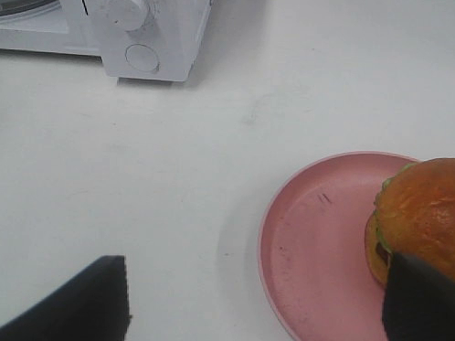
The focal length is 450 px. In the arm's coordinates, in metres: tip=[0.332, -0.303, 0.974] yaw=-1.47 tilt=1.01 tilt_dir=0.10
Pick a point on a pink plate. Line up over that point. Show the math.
Pink plate: at (315, 261)
Spot straight below the gripper: below the picture
Error right in the picture ≈ 0.059 m
Error up in the picture ≈ 0.123 m
Picture right, in the arm's axes = (cos(yaw), sin(yaw)) = (cos(-1.47), sin(-1.47)) = (0.101, -0.995)
Picture up, in the arm's axes = (-sin(yaw), cos(yaw)) = (0.995, 0.101)
Move = error right × picture right + error up × picture up = 0.059 × (0.101, -0.995) + 0.123 × (0.995, 0.101) = (0.128, -0.046) m
Target = tip + move = (0.332, -0.303) + (0.128, -0.046) = (0.460, -0.349) m
Distance to move = √(0.128² + (-0.046)²) = 0.136 m
Lined up before the move (within 0.02 m)? 0.136 ≥ 0.02, so no
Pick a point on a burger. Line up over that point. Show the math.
Burger: at (452, 219)
Spot straight below the gripper: below the picture
Error right in the picture ≈ 0.120 m
Error up in the picture ≈ 0.089 m
Picture right, in the arm's axes = (cos(yaw), sin(yaw)) = (cos(-1.47), sin(-1.47)) = (0.101, -0.995)
Picture up, in the arm's axes = (-sin(yaw), cos(yaw)) = (0.995, 0.101)
Move = error right × picture right + error up × picture up = 0.120 × (0.101, -0.995) + 0.089 × (0.995, 0.101) = (0.101, -0.110) m
Target = tip + move = (0.332, -0.303) + (0.101, -0.110) = (0.433, -0.413) m
Distance to move = √(0.101² + (-0.110)²) = 0.149 m
Lined up before the move (within 0.02 m)? 0.149 ≥ 0.02, so no
